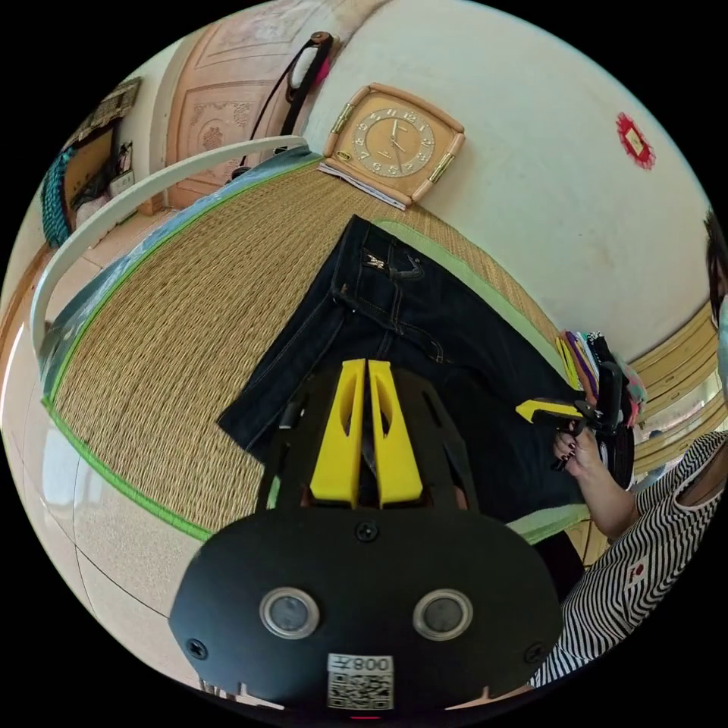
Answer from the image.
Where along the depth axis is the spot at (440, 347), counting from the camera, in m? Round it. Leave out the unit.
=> 0.42
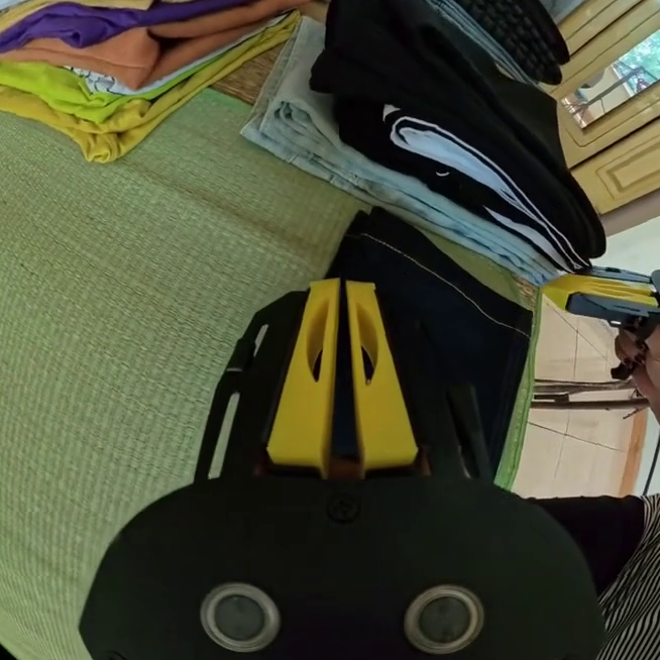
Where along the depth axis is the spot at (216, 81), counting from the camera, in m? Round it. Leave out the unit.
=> 0.27
